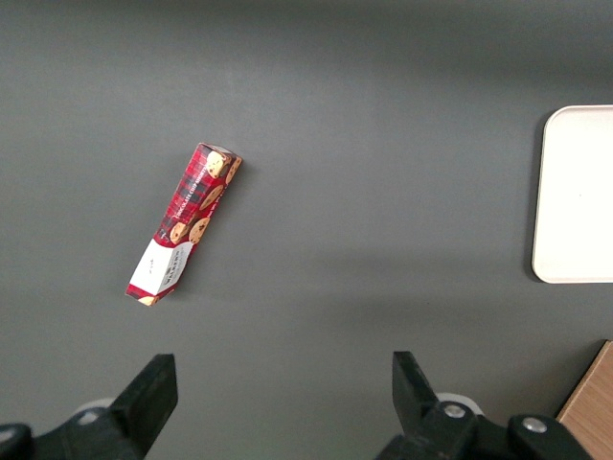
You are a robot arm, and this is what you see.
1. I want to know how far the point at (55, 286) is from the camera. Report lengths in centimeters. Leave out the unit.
56.5
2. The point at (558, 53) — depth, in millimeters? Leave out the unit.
527
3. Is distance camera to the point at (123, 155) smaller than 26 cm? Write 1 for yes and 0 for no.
0
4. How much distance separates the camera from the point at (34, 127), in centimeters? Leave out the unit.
52.6
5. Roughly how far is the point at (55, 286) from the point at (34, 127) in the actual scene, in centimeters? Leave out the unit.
23.4
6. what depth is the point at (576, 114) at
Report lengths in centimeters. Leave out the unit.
53.9
